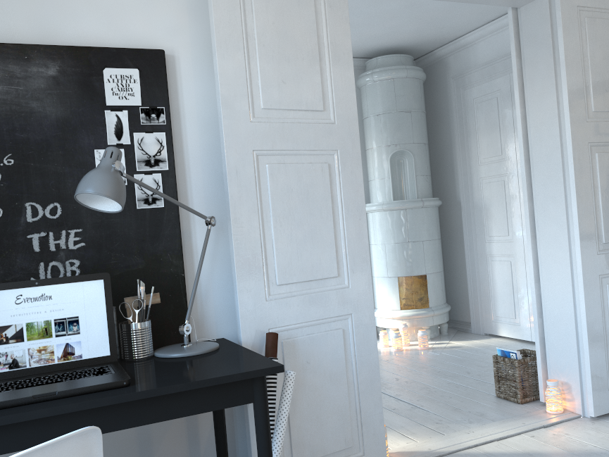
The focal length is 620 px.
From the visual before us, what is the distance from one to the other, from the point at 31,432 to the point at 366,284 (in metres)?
1.53

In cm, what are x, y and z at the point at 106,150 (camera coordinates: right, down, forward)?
(-62, -25, 199)

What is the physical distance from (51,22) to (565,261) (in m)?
2.76

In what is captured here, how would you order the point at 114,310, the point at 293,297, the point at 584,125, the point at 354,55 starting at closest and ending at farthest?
the point at 114,310 < the point at 293,297 < the point at 584,125 < the point at 354,55

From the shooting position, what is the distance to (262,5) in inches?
101

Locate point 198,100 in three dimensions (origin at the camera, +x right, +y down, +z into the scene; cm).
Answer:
(-44, -53, 258)

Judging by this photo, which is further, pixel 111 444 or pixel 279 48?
pixel 279 48

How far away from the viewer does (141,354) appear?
215 centimetres

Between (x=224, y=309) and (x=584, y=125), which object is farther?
(x=584, y=125)

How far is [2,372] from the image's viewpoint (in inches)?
75.6

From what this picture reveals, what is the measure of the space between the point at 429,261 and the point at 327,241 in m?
3.37

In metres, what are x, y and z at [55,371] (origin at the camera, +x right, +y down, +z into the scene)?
(-0.78, 0.45, 1.97)

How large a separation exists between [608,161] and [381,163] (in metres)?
2.73

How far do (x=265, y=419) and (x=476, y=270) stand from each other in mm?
4408

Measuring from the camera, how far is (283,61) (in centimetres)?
260

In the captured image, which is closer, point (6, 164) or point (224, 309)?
point (6, 164)

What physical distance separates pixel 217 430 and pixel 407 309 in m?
3.71

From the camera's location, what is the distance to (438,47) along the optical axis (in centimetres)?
610

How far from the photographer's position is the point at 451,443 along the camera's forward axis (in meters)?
3.12

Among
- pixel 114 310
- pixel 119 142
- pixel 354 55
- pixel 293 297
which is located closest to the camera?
pixel 114 310

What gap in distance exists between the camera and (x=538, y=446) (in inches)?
118

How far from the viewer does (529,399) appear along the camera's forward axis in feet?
12.2

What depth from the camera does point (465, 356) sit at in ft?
16.7
